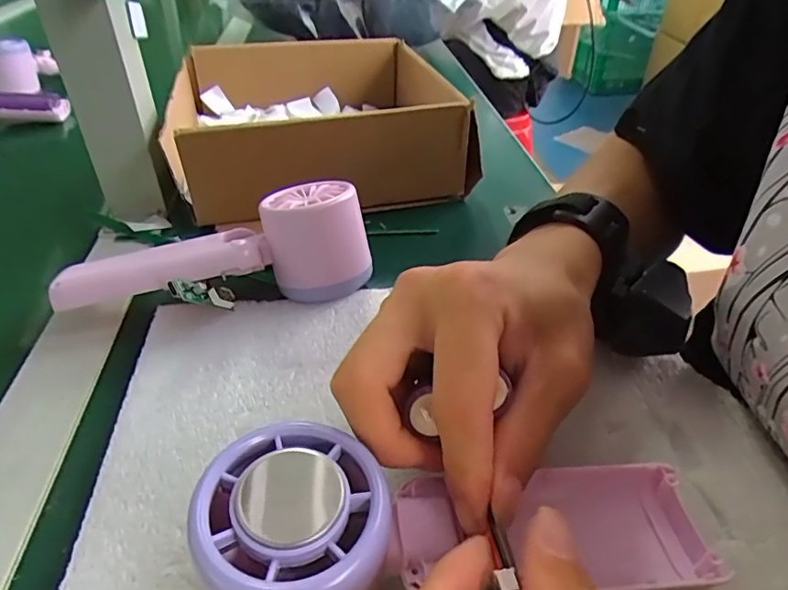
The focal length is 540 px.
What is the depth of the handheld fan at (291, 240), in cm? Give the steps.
Opposite edges: (49, 285), (371, 273)
True size ~ 17.9 cm
Apparent size = sqrt((371 - 49)**2 + (285 - 273)**2) = 322 px
Depth = focal length * true size / apparent size = 540 * 17.9 / 322 = 30.0 cm
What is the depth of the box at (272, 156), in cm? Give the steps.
Opposite edges: (159, 138), (476, 120)
True size ~ 27.6 cm
Apparent size = sqrt((476 - 159)**2 + (138 - 120)**2) = 318 px
Depth = focal length * true size / apparent size = 540 * 27.6 / 318 = 46.9 cm
